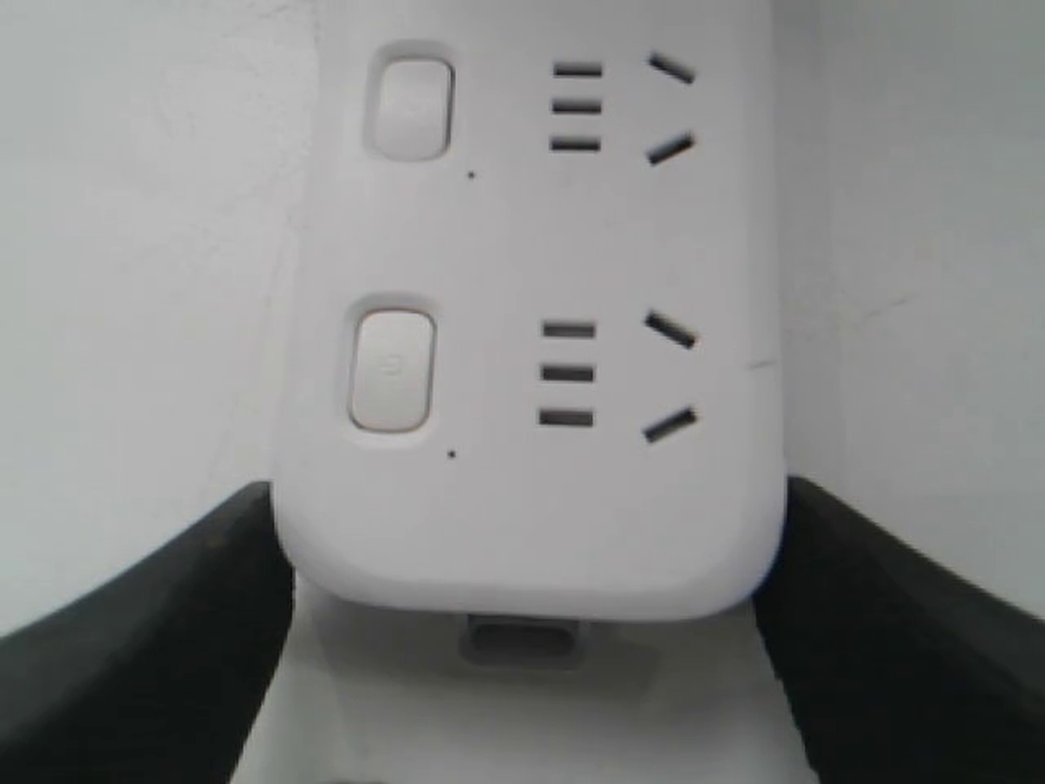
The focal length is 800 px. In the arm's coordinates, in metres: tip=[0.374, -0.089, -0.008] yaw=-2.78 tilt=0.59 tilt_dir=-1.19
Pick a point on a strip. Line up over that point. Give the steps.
Strip: pixel (523, 492)
Spot straight below the gripper: (530, 570)
Gap right in the image ≈ -0.001 m
Gap up in the image ≈ 0.010 m
Image right, in the arm's axes = (cos(yaw), sin(yaw)) = (cos(-2.78), sin(-2.78)) = (-0.935, -0.354)
Image up, in the arm's axes = (-sin(yaw), cos(yaw)) = (0.354, -0.935)
Move = gap right × image right + gap up × image up = -0.001 × (-0.935, -0.354) + 0.010 × (0.354, -0.935) = (0.004, -0.009) m
Goal = tip + move = (0.374, -0.089) + (0.004, -0.009) = (0.378, -0.098) m
Length of the move = √(0.004² + (-0.009)²) = 0.010 m
Lined up before the move (within 0.02 m)? 0.010 < 0.02, so yes
